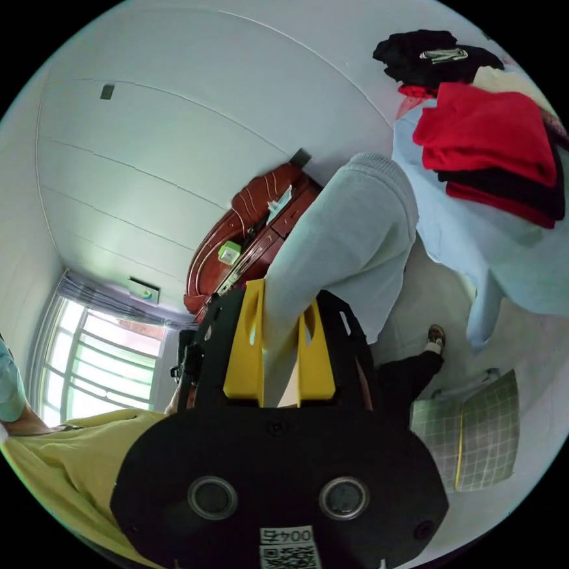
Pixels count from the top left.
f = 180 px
Work out how far pixel 243,385 is from the camera's viewpoint.
roughly 62 mm

Depth-wise, pixel 212,203 or pixel 145,383: which comes first?
pixel 212,203

Depth comparison between pixel 185,169 and pixel 145,395: which is farther?
pixel 145,395

If I'm looking through this camera, how far away is pixel 249,136?
roughly 672 mm

Need depth of pixel 161,164 from the camera.
roughly 710 mm

